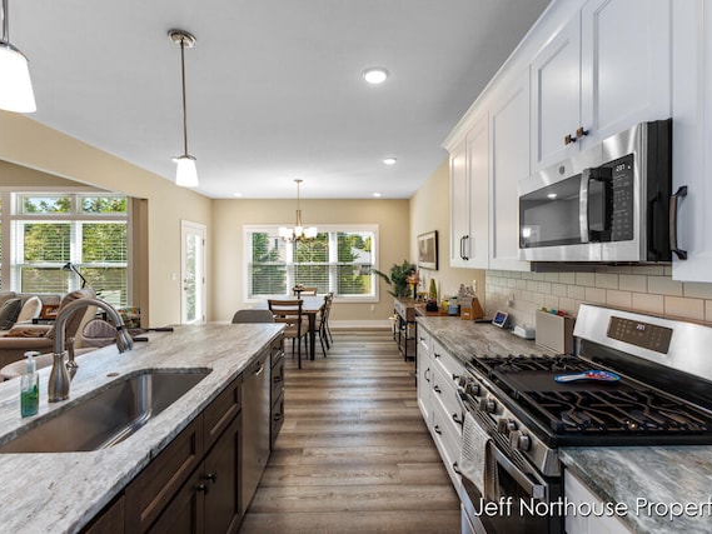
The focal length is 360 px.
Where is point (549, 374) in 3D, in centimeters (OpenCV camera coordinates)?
(79, 44, 147)

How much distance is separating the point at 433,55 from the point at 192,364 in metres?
2.27

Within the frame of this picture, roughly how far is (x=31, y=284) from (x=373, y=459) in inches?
234

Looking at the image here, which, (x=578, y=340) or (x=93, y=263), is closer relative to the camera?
(x=578, y=340)

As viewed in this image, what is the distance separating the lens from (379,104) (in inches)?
117

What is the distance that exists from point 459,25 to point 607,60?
105 centimetres

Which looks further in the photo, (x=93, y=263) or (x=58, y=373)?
(x=93, y=263)

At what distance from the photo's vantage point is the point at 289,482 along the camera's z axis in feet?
7.42

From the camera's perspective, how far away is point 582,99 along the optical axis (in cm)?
133

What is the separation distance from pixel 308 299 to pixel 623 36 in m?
5.07

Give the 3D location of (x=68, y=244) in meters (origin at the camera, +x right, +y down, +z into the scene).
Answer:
(-4.40, -0.34, 5.56)

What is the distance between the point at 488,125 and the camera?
222 centimetres

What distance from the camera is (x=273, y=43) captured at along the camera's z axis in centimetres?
215

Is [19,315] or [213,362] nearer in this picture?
[213,362]

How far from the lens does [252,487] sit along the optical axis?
78.0 inches

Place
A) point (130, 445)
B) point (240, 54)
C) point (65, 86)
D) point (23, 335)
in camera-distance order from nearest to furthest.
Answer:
point (130, 445) < point (240, 54) < point (65, 86) < point (23, 335)

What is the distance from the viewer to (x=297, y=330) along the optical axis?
474 cm

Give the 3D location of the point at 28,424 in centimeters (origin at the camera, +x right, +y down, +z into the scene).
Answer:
(-98, 47, 109)

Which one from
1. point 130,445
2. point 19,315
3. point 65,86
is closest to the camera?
point 130,445

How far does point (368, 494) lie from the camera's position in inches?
84.2

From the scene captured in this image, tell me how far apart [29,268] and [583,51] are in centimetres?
715

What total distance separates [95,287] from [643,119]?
6.60 metres

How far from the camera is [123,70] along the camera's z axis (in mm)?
2476
